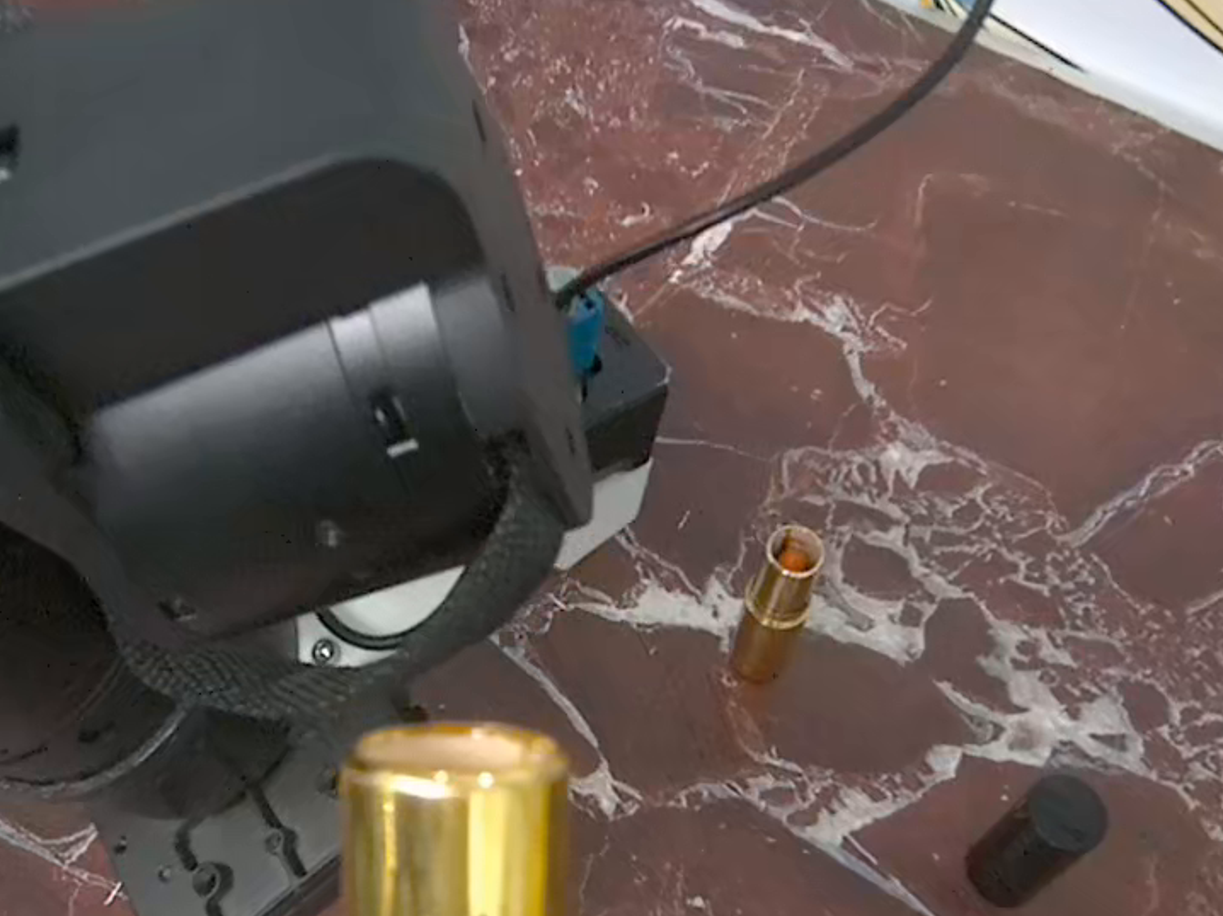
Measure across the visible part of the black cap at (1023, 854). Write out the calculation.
Real span ≈ 4.5 cm
Edge pixels: (981, 896), (1093, 788)
Span in the image = √((1093 - 981)² + (896 - 788)²) = 156 px
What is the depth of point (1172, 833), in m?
0.343
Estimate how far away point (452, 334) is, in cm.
12.2
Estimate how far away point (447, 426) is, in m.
0.127
